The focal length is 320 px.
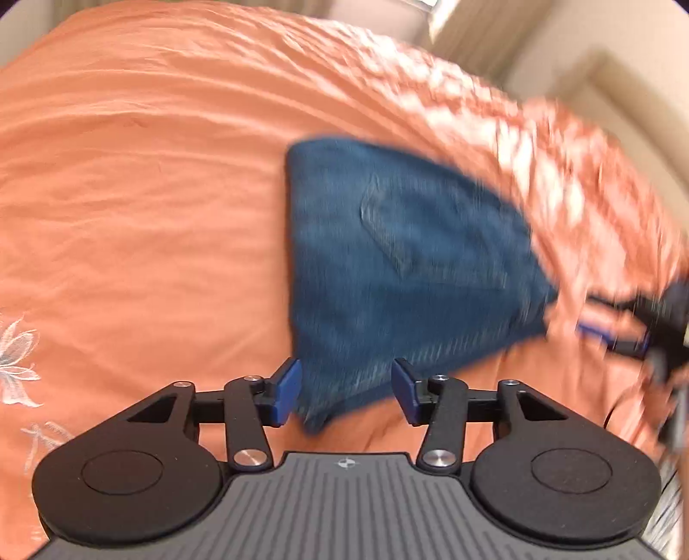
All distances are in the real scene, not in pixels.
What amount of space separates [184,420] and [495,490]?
2.92 inches

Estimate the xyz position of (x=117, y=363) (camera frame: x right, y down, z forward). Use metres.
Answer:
(-0.169, 0.055, 0.190)

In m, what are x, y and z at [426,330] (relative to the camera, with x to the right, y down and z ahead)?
(0.076, 0.038, 0.294)

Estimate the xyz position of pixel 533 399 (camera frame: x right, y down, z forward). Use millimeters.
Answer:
(57, 33, 81)

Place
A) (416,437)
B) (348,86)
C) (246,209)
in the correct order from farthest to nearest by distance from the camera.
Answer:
1. (348,86)
2. (246,209)
3. (416,437)

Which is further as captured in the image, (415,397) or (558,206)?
(558,206)

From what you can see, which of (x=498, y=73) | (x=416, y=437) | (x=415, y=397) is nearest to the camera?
(x=415, y=397)

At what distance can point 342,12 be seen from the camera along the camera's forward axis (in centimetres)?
121.5

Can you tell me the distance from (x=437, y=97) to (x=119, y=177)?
753mm

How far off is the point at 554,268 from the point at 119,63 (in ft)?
2.771

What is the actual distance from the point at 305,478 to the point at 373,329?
0.210m

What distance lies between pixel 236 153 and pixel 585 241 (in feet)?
2.473

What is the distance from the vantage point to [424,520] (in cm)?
4.4

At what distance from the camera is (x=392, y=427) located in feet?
0.817

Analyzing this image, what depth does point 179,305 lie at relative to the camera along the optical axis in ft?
0.768

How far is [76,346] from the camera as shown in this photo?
0.179m

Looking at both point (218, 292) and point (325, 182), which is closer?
point (218, 292)

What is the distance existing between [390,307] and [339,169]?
0.584 ft

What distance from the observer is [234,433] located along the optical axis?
0.070m

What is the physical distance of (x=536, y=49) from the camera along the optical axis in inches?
53.07

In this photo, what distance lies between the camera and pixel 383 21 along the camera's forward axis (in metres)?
1.308

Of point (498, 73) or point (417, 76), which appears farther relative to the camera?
point (498, 73)

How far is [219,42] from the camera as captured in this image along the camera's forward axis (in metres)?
0.478
